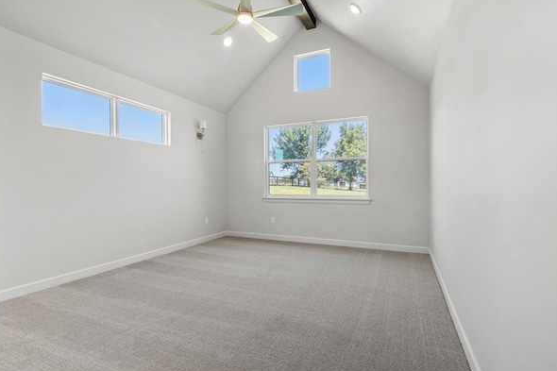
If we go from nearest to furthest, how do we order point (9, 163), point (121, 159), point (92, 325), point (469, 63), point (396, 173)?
point (469, 63)
point (92, 325)
point (9, 163)
point (121, 159)
point (396, 173)

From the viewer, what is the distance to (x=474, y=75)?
5.45 ft

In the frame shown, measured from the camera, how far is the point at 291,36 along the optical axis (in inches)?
203

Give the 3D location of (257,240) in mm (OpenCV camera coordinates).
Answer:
(-420, 1082, 5393)

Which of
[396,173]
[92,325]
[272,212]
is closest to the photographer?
[92,325]

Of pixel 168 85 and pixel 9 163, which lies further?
pixel 168 85

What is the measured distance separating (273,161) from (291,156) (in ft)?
1.30

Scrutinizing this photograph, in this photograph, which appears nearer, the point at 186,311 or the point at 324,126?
the point at 186,311

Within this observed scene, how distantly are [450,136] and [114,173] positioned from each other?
3897 mm

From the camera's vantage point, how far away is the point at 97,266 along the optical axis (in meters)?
3.42

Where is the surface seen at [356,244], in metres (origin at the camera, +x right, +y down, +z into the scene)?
(1.34, 1.03, 4.73)

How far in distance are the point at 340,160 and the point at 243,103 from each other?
234cm

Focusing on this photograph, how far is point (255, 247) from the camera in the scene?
15.6ft

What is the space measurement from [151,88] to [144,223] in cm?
205

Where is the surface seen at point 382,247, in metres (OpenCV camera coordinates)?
(1.73, 1.04, 4.56)

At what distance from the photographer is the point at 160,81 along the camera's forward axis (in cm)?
422

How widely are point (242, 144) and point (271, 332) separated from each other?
4223mm

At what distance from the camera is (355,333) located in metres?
2.04

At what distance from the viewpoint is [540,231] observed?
91 centimetres

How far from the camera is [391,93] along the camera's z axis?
4.50m

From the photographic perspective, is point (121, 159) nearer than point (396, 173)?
Yes

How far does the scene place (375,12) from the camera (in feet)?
10.7

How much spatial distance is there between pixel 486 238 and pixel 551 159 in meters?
0.72
